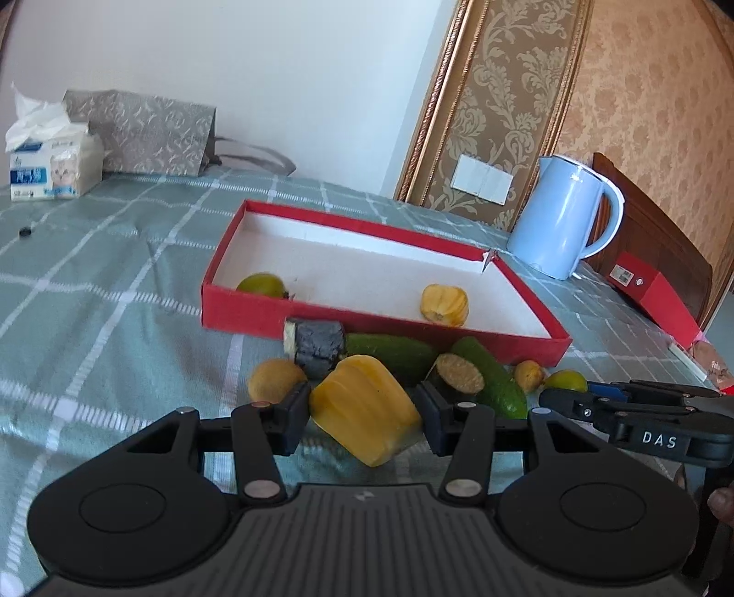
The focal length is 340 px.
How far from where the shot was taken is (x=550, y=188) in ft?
1.852

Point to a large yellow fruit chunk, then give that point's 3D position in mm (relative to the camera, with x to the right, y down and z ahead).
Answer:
(362, 404), at (-1, 38, 128)

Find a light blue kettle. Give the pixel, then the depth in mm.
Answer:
(564, 216), 558 mm

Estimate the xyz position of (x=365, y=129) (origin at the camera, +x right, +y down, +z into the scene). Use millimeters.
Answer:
(4, -433, 766)

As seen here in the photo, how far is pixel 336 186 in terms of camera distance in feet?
2.148

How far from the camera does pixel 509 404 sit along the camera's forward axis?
203 mm

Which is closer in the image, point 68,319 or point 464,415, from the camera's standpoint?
point 464,415

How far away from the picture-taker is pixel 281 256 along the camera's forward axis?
0.325 metres

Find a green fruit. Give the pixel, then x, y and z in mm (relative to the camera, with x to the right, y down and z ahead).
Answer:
[262, 284], at (-65, -14, 215)

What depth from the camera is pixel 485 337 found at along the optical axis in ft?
0.808

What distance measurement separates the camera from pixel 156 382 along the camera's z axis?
0.523ft

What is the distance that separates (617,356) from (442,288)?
30.0 cm

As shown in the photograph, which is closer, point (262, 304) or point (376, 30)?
point (262, 304)

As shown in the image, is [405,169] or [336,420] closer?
[336,420]

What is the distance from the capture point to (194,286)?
0.243m

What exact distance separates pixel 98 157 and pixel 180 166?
13.8 centimetres

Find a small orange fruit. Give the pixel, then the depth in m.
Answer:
(529, 374), 0.242 m

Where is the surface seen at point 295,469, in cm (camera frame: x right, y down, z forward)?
(-3.2, 7.6, 14.6)

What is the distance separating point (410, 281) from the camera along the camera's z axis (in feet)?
1.169

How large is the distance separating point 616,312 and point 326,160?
2.448 feet

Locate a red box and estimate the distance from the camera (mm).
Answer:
[656, 294], 590 mm

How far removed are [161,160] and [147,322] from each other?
371 mm

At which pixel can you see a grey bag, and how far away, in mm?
(146, 132), 404 mm
